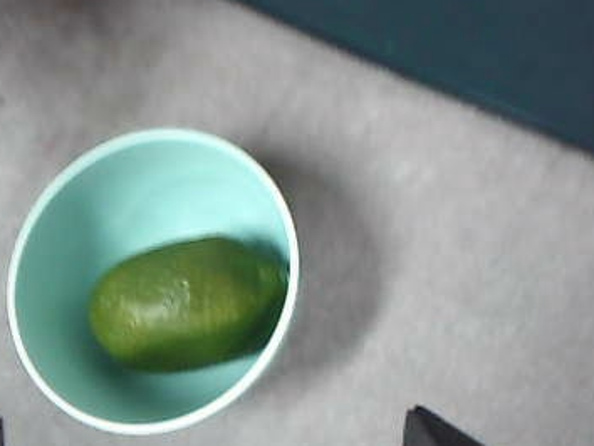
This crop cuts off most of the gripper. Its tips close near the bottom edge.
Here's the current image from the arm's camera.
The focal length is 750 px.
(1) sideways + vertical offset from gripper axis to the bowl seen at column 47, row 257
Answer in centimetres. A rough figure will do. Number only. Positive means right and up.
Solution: [-7, -5]
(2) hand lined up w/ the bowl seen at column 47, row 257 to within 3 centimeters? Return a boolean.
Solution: false
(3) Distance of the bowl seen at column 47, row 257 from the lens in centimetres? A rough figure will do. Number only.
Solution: 32
